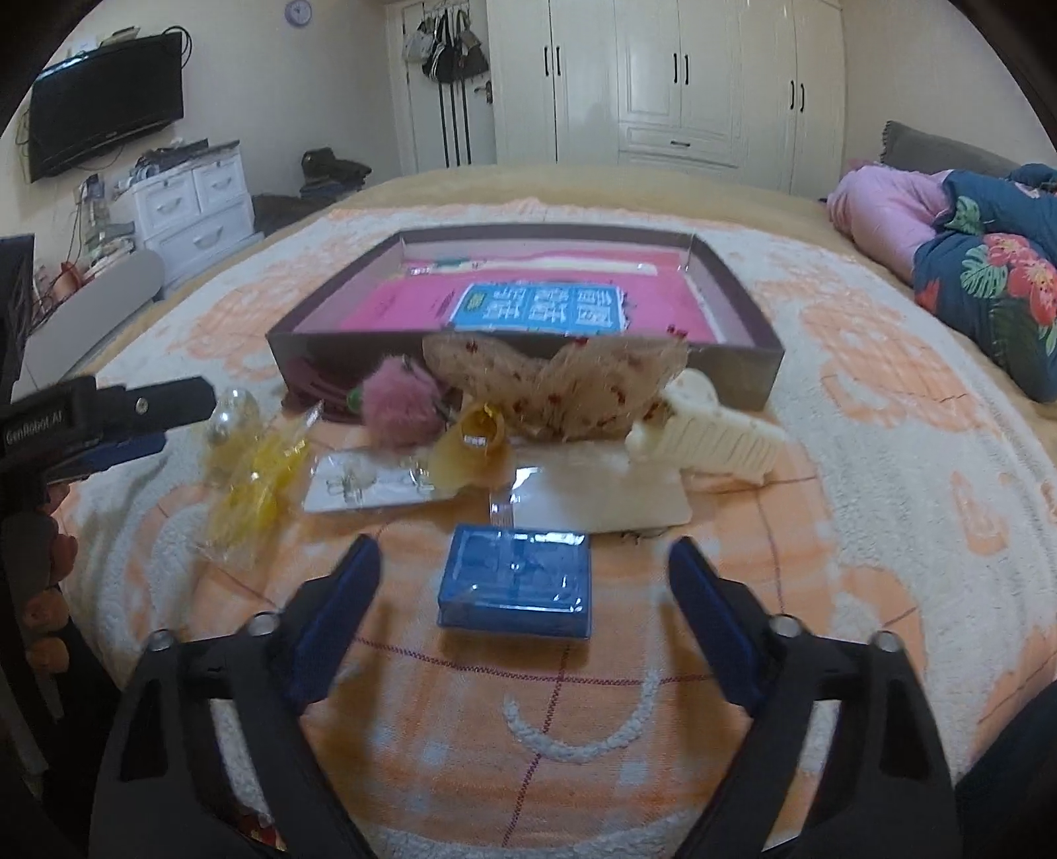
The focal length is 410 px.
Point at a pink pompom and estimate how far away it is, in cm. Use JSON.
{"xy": [400, 397], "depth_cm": 15.6}
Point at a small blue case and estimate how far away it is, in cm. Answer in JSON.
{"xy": [515, 582], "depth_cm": 10.4}
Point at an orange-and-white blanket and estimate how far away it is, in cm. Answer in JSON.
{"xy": [859, 529], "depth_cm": 12.8}
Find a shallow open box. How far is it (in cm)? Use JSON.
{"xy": [740, 291], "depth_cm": 23.9}
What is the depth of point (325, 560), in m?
0.136
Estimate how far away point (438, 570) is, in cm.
13.4
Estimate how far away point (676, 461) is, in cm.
14.0
